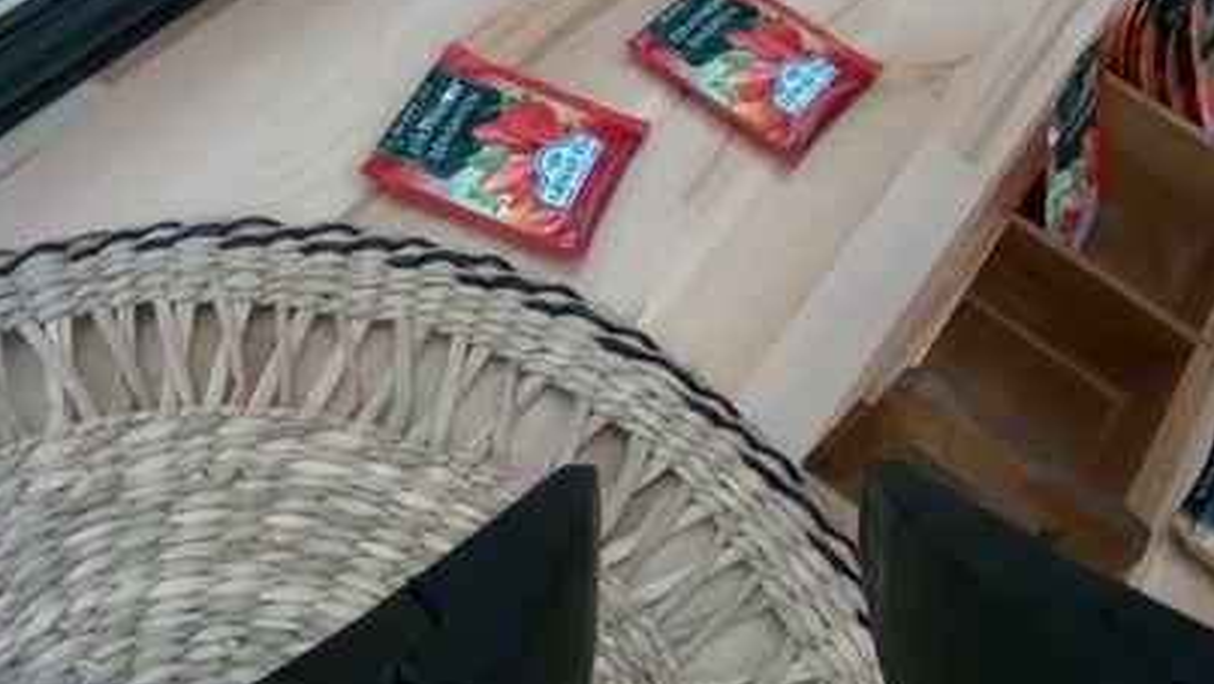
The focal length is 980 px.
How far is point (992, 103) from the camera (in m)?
0.37
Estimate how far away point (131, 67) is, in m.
0.31
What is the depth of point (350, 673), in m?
0.06
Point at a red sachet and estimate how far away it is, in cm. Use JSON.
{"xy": [504, 152], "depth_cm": 31.6}
